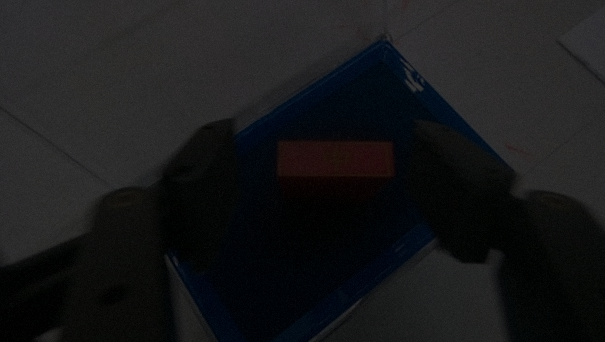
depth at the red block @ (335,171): 8.9 centimeters.
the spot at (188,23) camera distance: 17.0 centimeters.
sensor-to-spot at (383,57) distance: 14.5 centimeters.
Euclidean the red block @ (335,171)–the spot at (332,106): 5.8 centimeters.
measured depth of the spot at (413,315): 12.8 centimeters.
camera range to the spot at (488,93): 15.7 centimeters.
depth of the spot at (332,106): 14.0 centimeters.
